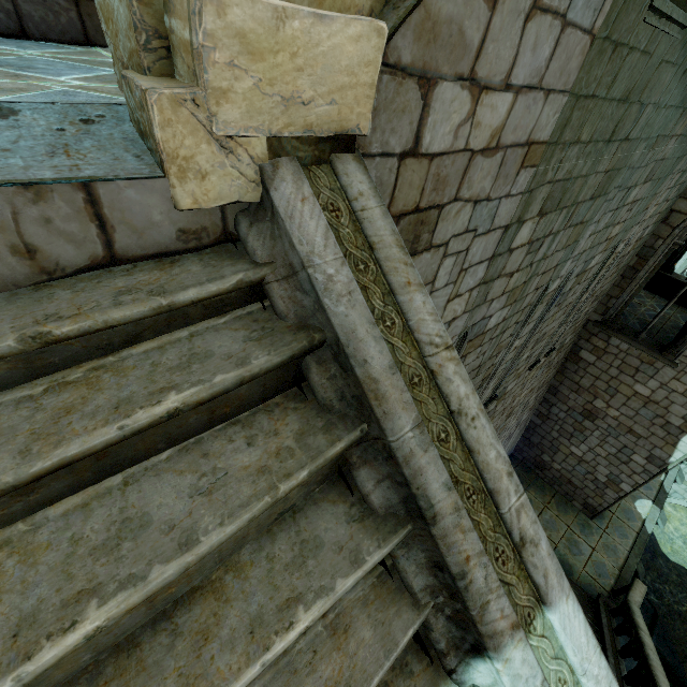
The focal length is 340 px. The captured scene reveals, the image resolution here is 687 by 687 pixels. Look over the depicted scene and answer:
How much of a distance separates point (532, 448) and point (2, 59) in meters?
17.5

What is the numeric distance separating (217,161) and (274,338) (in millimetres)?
671

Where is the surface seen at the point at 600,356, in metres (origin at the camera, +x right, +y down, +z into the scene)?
(8.61, 0.45, 11.51)

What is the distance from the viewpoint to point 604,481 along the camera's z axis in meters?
12.9

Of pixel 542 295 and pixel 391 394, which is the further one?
pixel 542 295

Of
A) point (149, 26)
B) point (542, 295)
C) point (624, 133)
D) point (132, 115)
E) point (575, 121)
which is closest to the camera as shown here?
point (149, 26)

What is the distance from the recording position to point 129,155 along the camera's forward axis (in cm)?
125

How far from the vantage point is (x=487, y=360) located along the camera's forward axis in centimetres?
581

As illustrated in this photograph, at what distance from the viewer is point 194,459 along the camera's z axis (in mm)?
1194

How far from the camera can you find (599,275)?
7.94 metres

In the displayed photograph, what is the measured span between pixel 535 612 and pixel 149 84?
2463 millimetres

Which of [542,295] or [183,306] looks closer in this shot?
[183,306]

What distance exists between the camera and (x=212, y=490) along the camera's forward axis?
3.70 ft

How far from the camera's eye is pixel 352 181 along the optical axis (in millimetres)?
1540

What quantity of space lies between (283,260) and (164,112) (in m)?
0.60

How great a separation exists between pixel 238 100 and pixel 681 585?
28.6 metres

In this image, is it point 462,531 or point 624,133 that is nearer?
point 462,531

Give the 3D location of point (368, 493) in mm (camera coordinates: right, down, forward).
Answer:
(102, 606, 1390)

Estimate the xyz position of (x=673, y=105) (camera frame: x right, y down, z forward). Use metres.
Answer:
(4.05, -2.92, 4.22)

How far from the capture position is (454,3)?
4.92 feet

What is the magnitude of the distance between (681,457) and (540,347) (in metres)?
6.97

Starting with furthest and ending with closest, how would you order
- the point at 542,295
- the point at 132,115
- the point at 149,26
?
1. the point at 542,295
2. the point at 132,115
3. the point at 149,26

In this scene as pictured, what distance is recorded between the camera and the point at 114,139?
4.23ft
